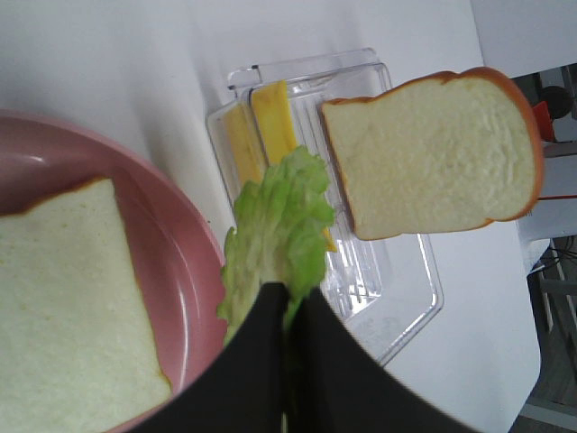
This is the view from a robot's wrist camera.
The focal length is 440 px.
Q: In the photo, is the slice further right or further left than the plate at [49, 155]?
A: Right.
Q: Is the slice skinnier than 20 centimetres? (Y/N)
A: Y.
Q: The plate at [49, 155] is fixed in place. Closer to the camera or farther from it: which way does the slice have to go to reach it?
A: Closer.
